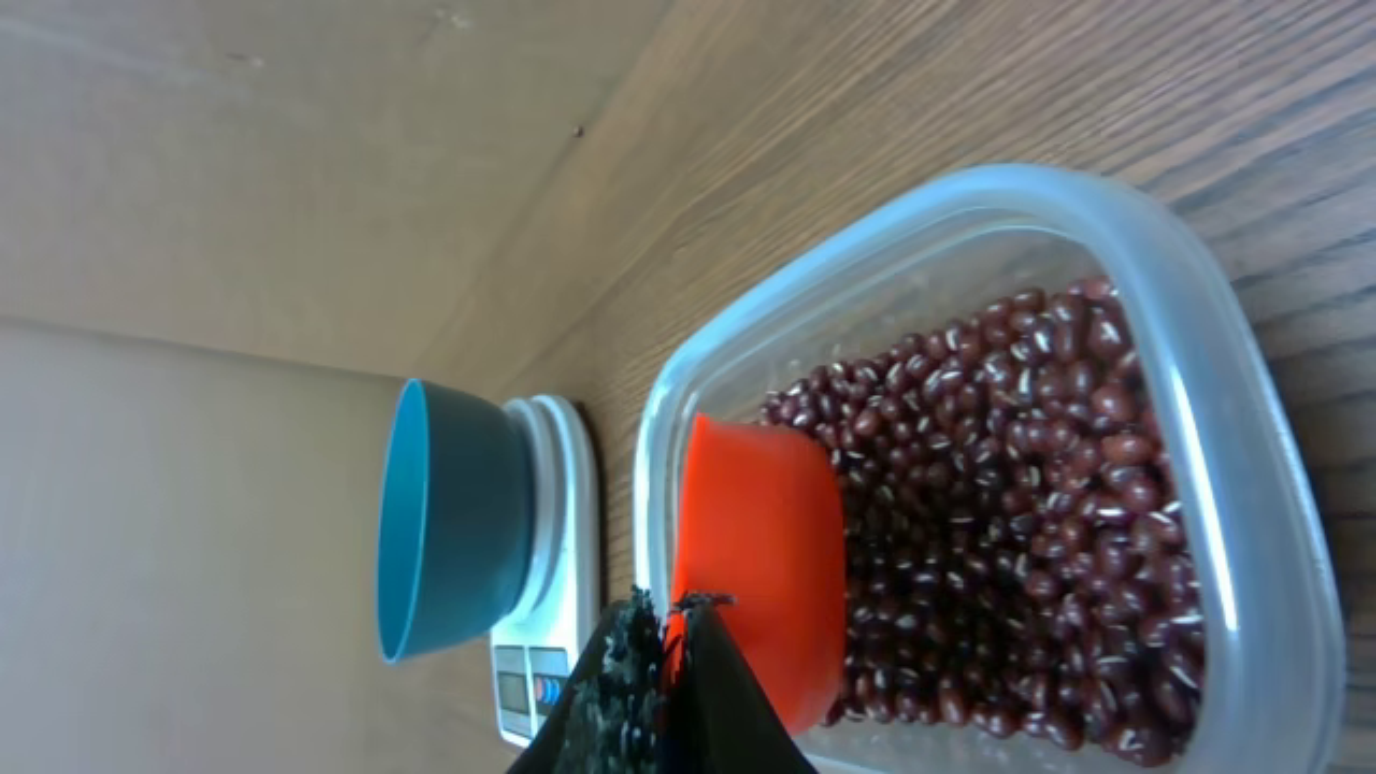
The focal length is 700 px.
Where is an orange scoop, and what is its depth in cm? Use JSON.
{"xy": [762, 545], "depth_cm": 12.1}
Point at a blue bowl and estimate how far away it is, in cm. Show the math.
Location: (456, 519)
Opposite edges: (448, 645), (464, 394)
Apparent size = √((464 - 448)² + (645 - 394)²) = 252 px
Physical size ≈ 13.9 cm
Distance from the camera = focal length × physical size / apparent size = 700 × 13.9 / 252 = 38.6 cm
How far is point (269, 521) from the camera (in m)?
1.065
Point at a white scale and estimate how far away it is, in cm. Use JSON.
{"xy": [542, 633], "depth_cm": 40.9}
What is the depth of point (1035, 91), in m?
0.196
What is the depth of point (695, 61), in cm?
38.0
